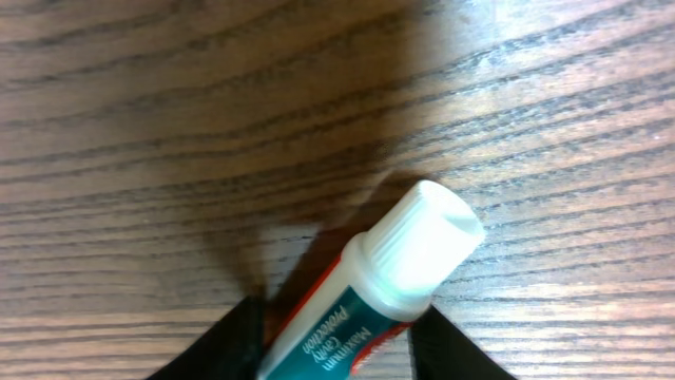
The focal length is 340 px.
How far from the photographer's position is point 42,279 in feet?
0.350

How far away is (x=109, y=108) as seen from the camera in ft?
0.257

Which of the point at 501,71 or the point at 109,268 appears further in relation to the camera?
the point at 109,268

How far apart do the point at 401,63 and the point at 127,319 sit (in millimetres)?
115

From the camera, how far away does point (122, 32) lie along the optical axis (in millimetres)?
70

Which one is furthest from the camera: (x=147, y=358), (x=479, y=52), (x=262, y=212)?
(x=147, y=358)

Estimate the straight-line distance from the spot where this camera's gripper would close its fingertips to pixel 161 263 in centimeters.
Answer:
5.2

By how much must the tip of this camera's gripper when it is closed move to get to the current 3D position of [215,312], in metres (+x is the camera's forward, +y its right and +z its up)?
(0.011, -0.038, -0.004)

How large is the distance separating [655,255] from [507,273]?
0.034 meters

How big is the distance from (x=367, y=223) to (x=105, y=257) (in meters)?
0.078

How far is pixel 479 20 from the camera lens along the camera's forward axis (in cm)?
6.4

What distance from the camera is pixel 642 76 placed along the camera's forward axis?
0.215ft

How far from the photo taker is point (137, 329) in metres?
0.114

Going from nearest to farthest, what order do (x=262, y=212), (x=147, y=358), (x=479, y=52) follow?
1. (x=479, y=52)
2. (x=262, y=212)
3. (x=147, y=358)

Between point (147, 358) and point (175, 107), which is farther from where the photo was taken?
point (147, 358)

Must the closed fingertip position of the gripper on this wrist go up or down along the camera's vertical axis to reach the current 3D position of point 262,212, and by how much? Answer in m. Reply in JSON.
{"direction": "up", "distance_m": 0.028}

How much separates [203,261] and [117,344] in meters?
0.056

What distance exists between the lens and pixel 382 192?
0.082 m

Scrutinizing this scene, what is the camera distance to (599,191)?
0.077 m

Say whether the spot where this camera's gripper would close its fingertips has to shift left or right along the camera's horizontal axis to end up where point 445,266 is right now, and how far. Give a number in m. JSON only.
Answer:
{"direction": "right", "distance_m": 0.024}

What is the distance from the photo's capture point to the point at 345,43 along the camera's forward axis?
68mm

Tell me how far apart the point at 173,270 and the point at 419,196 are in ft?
0.244

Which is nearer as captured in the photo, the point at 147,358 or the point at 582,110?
the point at 582,110

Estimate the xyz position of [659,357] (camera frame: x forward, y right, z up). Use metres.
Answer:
(0.099, 0.093, -0.048)

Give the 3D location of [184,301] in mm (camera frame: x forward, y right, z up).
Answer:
(105, -48, -34)

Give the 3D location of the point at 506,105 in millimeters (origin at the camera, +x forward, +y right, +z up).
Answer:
(70, 35, 18)
